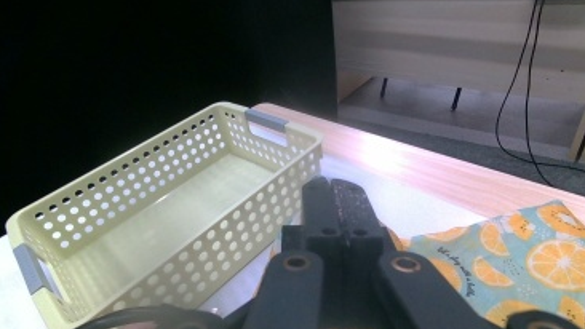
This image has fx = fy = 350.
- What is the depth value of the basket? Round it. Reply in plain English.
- Its depth is about 45 cm.
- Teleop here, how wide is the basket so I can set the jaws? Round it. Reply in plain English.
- Something like 29 cm.
